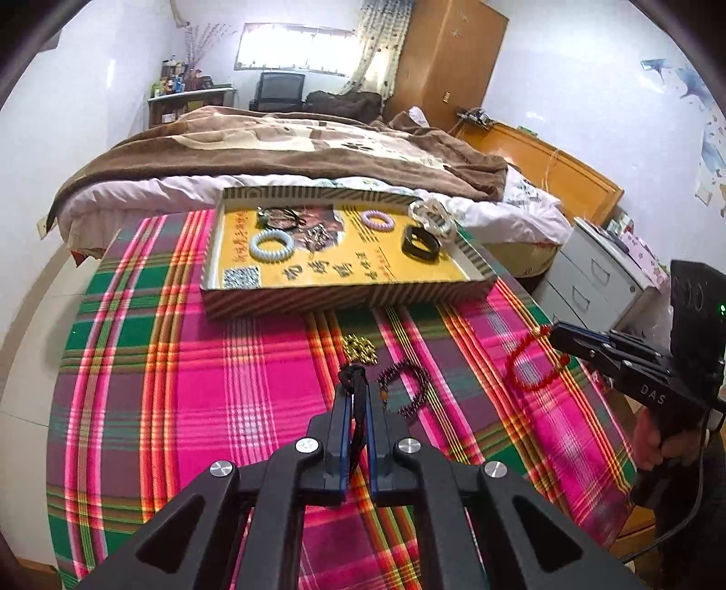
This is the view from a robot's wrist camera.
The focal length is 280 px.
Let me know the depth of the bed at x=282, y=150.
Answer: around 77.8 centimetres
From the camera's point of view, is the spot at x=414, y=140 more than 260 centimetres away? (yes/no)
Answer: no
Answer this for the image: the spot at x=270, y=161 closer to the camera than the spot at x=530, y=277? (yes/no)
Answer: yes
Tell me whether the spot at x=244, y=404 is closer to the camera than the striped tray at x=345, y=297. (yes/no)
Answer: yes
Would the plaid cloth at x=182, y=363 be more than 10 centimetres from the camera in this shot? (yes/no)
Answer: yes
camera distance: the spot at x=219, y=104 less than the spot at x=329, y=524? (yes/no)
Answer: no
